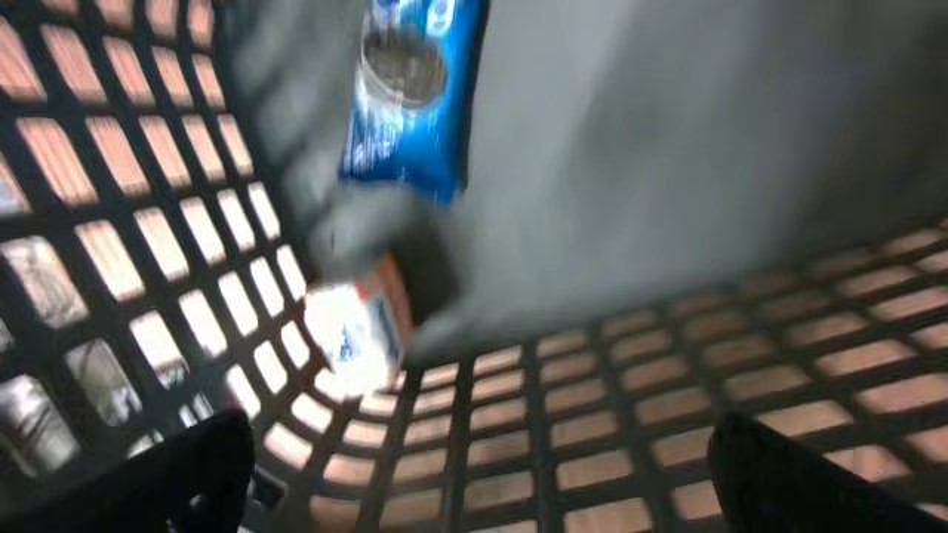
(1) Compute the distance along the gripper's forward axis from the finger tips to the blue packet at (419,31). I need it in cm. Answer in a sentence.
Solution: In the pointing direction, the distance still to close between the jaws and the blue packet at (419,31) is 17.6 centimeters.
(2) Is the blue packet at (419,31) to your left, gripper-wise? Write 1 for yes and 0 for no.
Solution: 1
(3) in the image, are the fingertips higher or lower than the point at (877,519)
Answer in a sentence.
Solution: The fingertips are higher in the image.
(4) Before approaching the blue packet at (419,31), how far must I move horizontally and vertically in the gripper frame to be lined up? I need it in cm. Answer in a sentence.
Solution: To center the blue packet at (419,31) on the tool axis, the gripper moves 2.6 centimeters left and 7.2 centimeters up.
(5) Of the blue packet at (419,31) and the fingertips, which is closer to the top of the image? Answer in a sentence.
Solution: The blue packet at (419,31) is closer to the top edge than the fingertips.
